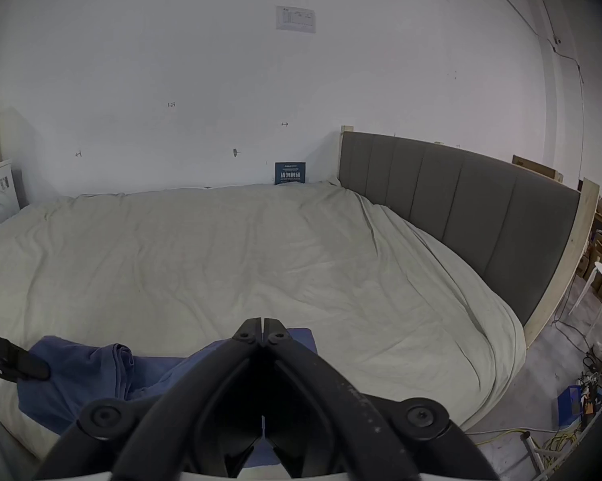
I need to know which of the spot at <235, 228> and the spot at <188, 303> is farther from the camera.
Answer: the spot at <235, 228>
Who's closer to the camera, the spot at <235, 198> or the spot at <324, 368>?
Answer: the spot at <324, 368>
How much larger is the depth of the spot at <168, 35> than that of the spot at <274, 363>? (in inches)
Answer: 24.2 inches
